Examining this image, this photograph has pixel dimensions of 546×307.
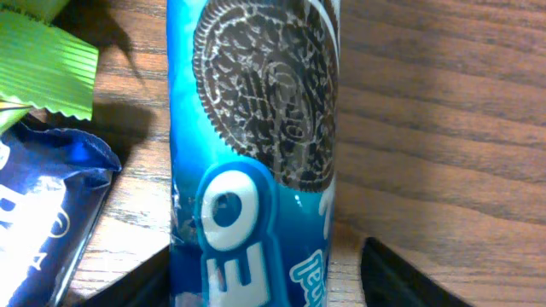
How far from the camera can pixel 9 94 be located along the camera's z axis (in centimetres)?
6.1

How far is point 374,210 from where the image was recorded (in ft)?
0.33

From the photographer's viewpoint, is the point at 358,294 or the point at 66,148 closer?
the point at 66,148

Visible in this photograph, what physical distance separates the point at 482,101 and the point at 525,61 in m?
0.02

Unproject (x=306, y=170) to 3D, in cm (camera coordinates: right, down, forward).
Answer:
(0.7, 0.4, 6.4)

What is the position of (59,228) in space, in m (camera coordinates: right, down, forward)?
(-0.064, 0.022, 0.081)

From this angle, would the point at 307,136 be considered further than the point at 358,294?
No

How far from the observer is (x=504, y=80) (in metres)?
0.10

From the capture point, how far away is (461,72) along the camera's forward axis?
95mm

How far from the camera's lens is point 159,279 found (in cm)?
6.9

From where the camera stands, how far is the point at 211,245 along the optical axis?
0.06 meters

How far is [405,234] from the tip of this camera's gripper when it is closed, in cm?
4.9

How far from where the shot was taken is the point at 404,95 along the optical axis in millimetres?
96

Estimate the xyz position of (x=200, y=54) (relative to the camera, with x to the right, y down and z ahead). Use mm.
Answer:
(-16, -21, 59)

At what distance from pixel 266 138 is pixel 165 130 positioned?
0.05 m

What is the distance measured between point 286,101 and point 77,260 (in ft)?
0.30

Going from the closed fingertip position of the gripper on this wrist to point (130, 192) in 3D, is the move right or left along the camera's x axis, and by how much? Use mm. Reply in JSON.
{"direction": "left", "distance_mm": 50}

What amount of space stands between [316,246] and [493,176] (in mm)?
76

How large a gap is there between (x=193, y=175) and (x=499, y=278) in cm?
11.7

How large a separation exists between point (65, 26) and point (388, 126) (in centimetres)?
11.5

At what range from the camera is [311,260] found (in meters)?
0.07

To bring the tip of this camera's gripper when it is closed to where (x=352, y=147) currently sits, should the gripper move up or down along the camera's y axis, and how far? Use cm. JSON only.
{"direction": "up", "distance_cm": 3.6}

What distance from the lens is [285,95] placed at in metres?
0.06

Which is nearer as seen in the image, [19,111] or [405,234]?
[19,111]

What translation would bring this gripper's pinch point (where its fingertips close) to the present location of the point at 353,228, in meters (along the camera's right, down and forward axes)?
(0.029, -0.007, 0.004)
